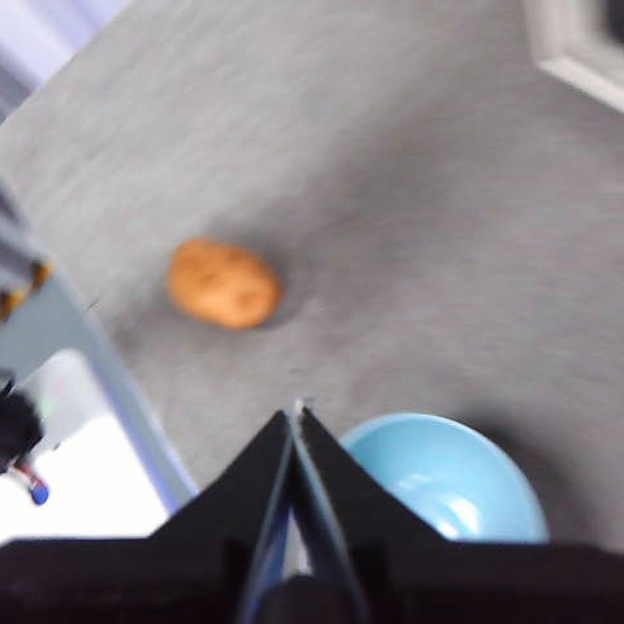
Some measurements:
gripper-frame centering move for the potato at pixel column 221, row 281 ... 5.4 cm to the left; 6.1 cm down
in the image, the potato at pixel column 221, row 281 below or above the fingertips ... above
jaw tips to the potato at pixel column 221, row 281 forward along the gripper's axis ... 28.6 cm
